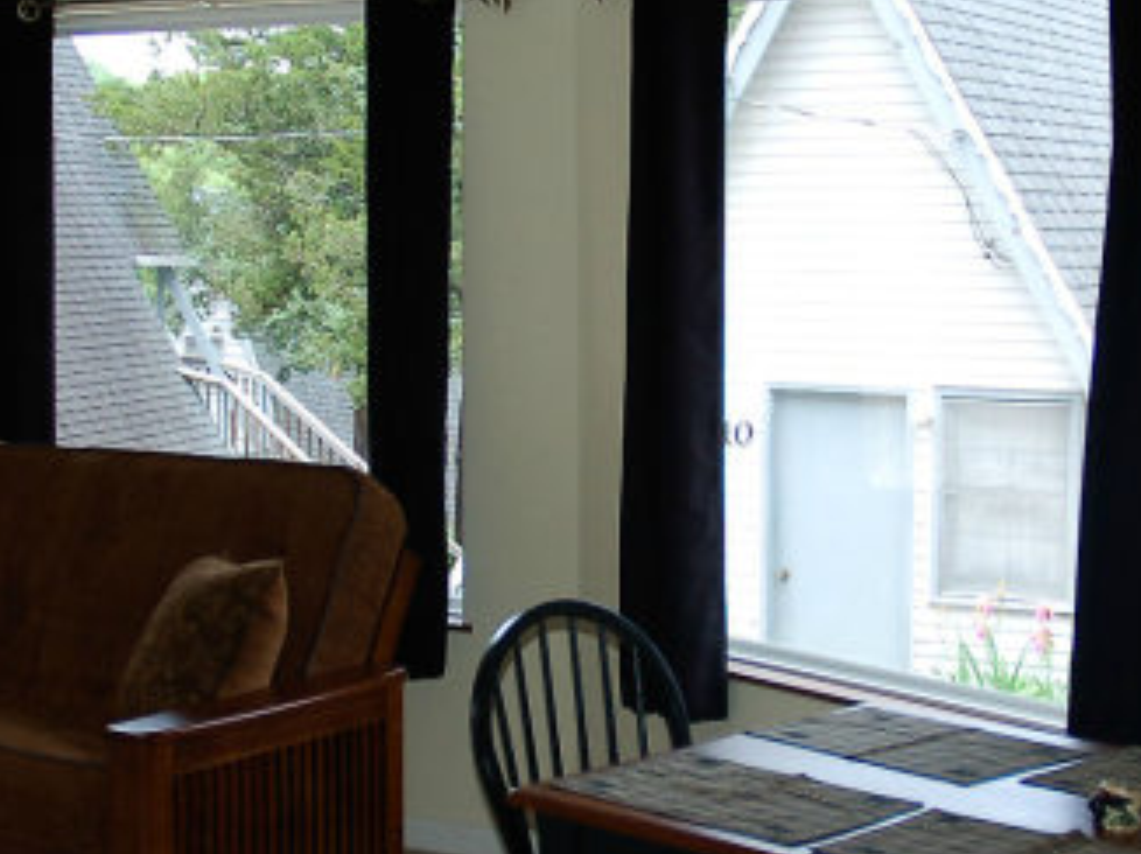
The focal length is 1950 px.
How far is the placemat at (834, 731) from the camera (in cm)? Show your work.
Opposite edges: (745, 731), (945, 726)
Real size ≈ 31.8 cm
Size in the image = √((945 - 745)² + (731 - 726)²) = 200 px
Distance = focal length · real size / size in the image = 1950 · 31.8 / 200 = 310.1 cm
